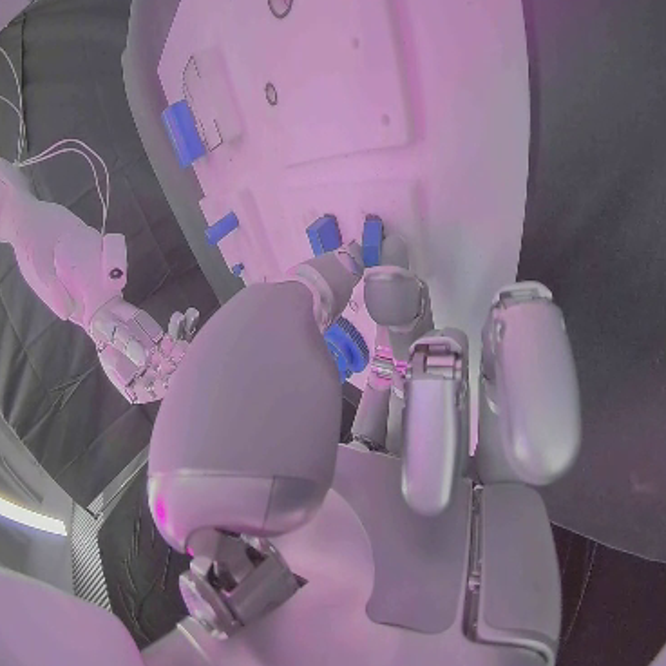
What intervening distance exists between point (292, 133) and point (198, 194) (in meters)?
0.318

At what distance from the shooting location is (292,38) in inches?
3.56

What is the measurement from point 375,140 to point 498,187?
0.059 meters

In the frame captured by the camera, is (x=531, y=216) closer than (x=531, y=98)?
No

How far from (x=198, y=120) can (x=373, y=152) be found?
20.1 centimetres

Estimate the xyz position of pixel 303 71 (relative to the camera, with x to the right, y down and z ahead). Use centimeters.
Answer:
(-1.7, -11.1, 10.0)

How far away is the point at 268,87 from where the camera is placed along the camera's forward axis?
12.0 cm

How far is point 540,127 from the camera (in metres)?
0.055

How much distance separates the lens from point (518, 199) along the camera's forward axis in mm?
77

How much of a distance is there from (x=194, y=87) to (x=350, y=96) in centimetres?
16.5

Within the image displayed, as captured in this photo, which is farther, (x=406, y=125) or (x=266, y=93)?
(x=266, y=93)

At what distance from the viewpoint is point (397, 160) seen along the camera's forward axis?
0.345 feet

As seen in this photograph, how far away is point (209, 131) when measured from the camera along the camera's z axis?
17.3cm

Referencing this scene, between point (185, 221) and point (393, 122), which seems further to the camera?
point (185, 221)

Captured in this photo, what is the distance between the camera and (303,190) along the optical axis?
0.164m

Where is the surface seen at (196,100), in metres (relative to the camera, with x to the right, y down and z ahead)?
(-0.129, -0.168, 0.163)

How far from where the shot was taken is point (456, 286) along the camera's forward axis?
0.409ft

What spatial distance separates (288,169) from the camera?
0.533 ft

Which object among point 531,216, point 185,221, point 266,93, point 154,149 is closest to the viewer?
point 531,216

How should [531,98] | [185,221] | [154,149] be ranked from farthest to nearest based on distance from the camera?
[185,221]
[154,149]
[531,98]

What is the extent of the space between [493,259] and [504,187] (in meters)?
0.030

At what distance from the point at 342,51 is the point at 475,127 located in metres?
0.066

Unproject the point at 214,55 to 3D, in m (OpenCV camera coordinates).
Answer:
(-0.096, -0.172, 0.128)
